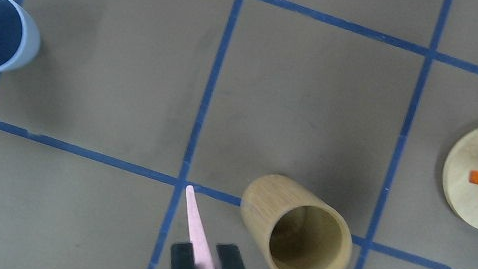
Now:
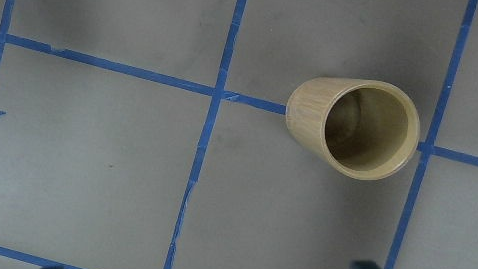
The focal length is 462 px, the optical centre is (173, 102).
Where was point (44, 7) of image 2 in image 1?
[24, 96]
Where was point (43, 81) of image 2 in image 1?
[19, 163]
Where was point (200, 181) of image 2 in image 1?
[159, 263]
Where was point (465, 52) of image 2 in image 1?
[402, 158]
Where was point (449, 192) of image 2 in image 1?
out of view
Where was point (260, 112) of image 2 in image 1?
[217, 202]
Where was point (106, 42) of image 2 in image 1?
[80, 131]
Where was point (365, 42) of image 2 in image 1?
[314, 144]
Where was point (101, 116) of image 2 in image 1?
[71, 198]
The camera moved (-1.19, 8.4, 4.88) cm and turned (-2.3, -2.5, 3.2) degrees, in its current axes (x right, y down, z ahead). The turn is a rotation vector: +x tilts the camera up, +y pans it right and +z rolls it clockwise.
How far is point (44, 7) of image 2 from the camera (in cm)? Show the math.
In image 1: (24, 96)
Lens distortion: small
With the camera's turn undone = (24, 96) rotated by (2.3, 2.5, -3.2) degrees = (45, 85)
Parallax in y = 85 − 7 = 78 px
Pixels from centre = 85 − 102 = -17 px
Depth = (focal length × move down − pixels from centre × move ahead) / parallax = (462 × 8.4 − (-17) × 4.88) / 78 = (3880.8 − (-82.96)) / 78 = 3963.76 / 78 = 50.8 cm
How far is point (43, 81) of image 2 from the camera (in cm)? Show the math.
In image 1: (19, 163)
Lens distortion: small
With the camera's turn undone = (19, 163) rotated by (2.3, 2.5, -3.2) degrees = (45, 151)
Parallax in y = 151 − 81 = 70 px
Pixels from centre = 151 − 102 = 49 px
Depth = (focal length × move down − pixels from centre × move ahead) / parallax = (462 × 8.4 − 49 × 4.88) / 70 = (3880.8 − 239.12) / 70 = 3641.68 / 70 = 52.0 cm
